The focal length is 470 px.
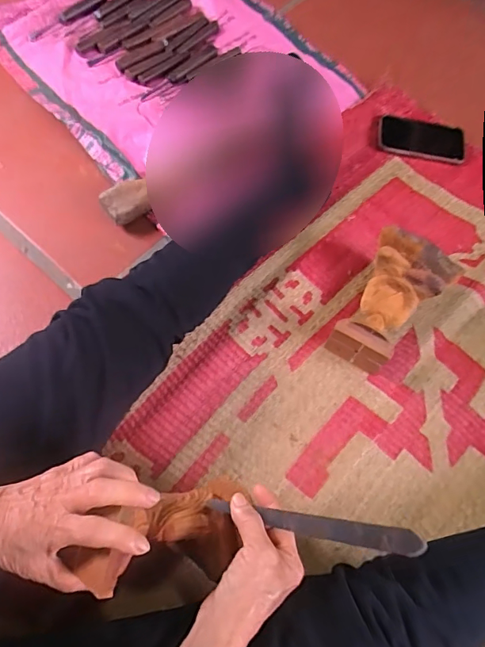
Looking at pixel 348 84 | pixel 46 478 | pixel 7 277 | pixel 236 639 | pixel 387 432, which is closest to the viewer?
pixel 236 639

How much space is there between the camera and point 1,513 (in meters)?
0.380

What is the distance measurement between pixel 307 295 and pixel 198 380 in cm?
19.5

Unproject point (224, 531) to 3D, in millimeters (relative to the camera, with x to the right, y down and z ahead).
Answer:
(-17, 200, 449)

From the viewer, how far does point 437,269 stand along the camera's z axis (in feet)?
1.999

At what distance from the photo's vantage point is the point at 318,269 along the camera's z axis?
0.674 meters

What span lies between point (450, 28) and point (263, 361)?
29.10 inches

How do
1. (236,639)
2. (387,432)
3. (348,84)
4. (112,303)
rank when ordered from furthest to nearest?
(348,84) → (387,432) → (112,303) → (236,639)

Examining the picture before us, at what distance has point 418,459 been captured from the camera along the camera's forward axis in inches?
23.34

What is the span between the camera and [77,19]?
2.848 feet

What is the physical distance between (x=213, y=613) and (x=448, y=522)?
328mm

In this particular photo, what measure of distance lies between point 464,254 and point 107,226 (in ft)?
1.786

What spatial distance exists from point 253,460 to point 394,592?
0.220 meters

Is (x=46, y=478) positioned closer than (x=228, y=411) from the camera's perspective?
Yes

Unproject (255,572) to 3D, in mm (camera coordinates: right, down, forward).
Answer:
(11, 203, 381)

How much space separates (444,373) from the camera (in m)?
0.633

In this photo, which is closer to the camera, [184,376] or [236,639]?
[236,639]

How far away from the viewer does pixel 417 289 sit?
2.023 ft

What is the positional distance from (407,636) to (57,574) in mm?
303

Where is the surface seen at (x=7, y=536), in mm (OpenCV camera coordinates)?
(-186, 168, 369)

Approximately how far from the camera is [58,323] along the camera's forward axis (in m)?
0.487

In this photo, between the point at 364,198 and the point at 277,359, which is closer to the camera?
the point at 277,359

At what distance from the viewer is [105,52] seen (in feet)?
2.755
